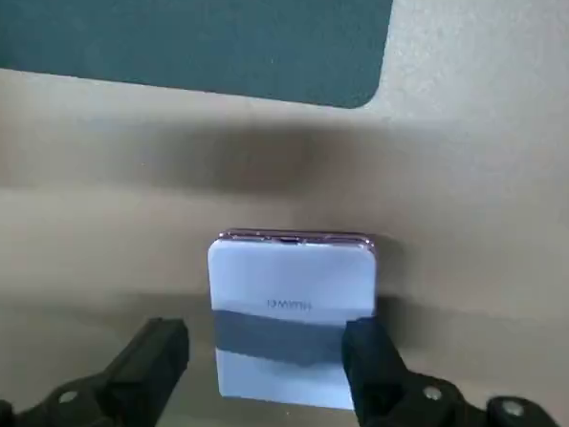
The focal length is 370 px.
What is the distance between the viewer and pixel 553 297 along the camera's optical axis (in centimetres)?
16.4

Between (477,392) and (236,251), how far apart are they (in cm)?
14.0

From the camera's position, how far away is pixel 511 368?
6.95 inches

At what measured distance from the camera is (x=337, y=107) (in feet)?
0.501

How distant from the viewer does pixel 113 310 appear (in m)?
0.195

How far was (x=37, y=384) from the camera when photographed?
216 mm

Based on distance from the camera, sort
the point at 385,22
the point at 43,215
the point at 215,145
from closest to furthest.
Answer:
1. the point at 385,22
2. the point at 215,145
3. the point at 43,215

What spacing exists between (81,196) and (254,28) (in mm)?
113

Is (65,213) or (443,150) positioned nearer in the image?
(443,150)

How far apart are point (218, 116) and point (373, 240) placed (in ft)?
0.288

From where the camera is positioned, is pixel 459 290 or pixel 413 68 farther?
pixel 459 290

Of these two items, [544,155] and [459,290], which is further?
[459,290]

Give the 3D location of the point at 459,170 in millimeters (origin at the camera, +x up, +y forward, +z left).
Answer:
(18, 154, -73)

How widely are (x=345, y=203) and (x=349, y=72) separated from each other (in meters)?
0.055

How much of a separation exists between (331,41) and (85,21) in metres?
0.103

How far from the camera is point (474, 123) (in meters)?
0.148

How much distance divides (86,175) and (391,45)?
147mm

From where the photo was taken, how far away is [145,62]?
0.515 ft

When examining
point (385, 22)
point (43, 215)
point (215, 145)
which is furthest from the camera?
point (43, 215)

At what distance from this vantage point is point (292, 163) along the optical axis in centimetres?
16.2

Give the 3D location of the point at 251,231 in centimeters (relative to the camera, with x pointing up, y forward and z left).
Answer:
(-0.8, 17.0, 1.5)

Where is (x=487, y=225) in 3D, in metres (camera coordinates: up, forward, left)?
(-0.005, 0.159, -0.088)

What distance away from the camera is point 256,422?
20.5 cm
